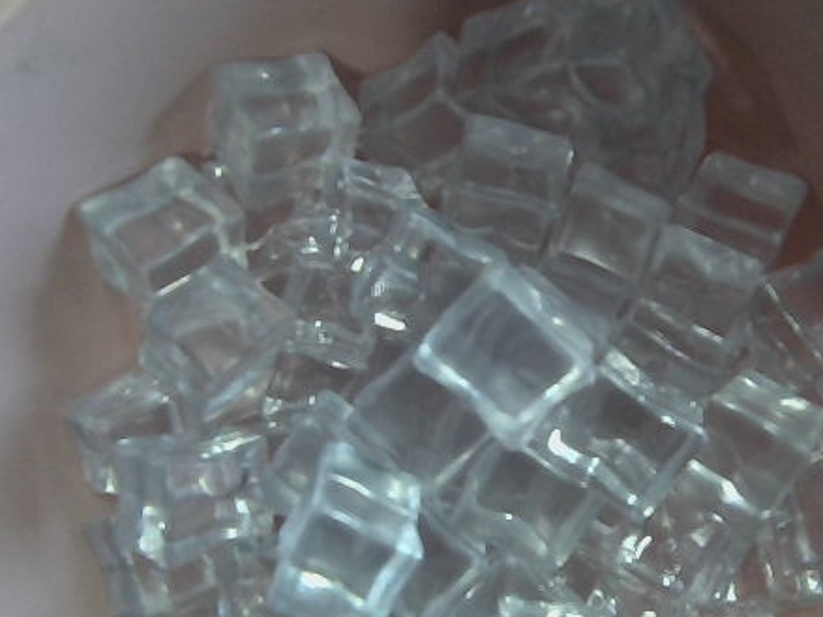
The breadth of the ice at (165, 222) is about 2.9 cm.
